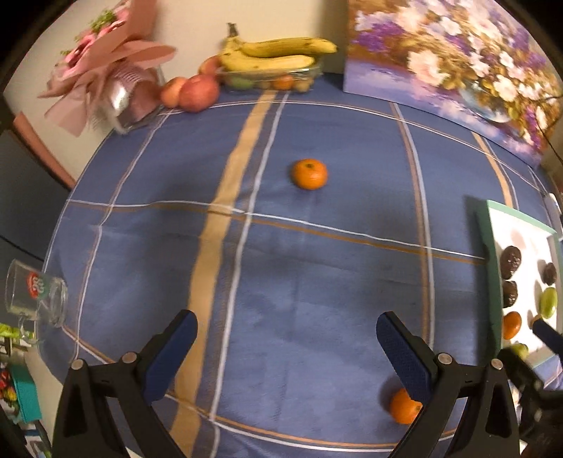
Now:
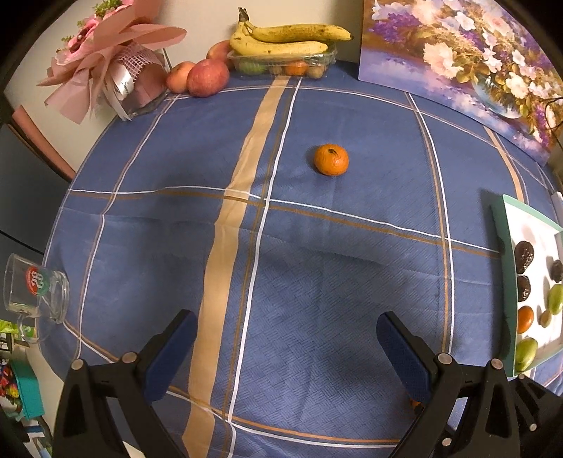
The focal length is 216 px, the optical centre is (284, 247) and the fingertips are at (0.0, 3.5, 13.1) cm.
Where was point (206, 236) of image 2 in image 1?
[192, 248]
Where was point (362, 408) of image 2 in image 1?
[339, 412]
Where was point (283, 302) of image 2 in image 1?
[262, 309]
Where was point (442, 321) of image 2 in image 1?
[421, 329]
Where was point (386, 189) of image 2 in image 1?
[365, 200]
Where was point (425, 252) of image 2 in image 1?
[403, 261]
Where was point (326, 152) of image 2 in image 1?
[304, 167]
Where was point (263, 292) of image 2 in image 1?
[243, 300]
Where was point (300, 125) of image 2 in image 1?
[283, 140]
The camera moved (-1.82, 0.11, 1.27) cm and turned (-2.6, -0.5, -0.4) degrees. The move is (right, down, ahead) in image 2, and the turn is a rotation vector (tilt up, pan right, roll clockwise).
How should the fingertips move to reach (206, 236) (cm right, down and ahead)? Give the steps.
In image 1: (192, 248)
Lens distortion: too large to triangulate
Estimated depth: about 20.0 cm
Right of the camera: about -7.6 cm
Down from the camera: about -1.1 cm
From the fingertips = (right, down, depth) - fingertips = (-7.6, -1.1, 20.0) - (0.0, 3.5, 13.1) = (-7.6, -4.6, 6.9) cm
Would the fingertips close on that exact spot? no
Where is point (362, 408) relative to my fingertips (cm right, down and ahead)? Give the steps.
In image 1: (339, 412)
Lens distortion: too large to triangulate
Estimated depth: about 14.1 cm
Right of the camera: about 6.8 cm
Down from the camera: about 14.1 cm
From the fingertips = (right, down, depth) - fingertips = (6.8, 14.1, 14.1) - (0.0, 3.5, 13.1) = (6.8, 10.6, 1.0) cm
Would the fingertips close on that exact spot? no
